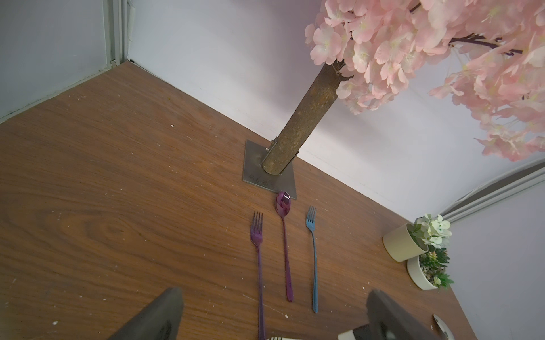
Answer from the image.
Q: Tell me whether the jaws would still fall short of the fork at [256, 229] once pushed 60cm along their axis.
A: No.
Q: Would the gripper still be short of the spoon at [282, 199] after advancing 20cm in the direction it points?
A: Yes.
Q: Is the gripper currently to the right of the spoon at [282, 199], so that it must move left?
A: No.
Q: Is the fork at [256, 229] left or right of the gripper, and by how much? Use centimetres. Leave out the unit. Count right as positive.
A: -3.3
